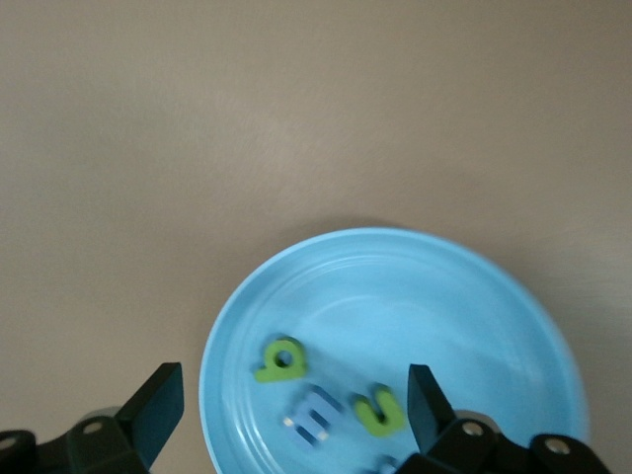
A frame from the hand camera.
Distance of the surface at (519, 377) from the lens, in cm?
Somewhere near 20.2 centimeters.
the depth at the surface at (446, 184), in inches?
Depth: 8.5 inches.
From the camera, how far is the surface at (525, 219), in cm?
About 20.9 centimeters.
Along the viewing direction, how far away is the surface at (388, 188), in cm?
It's about 22.1 centimeters away.
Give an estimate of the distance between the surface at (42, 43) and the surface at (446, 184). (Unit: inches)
About 11.0 inches apart.
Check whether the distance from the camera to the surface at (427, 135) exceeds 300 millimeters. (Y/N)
N
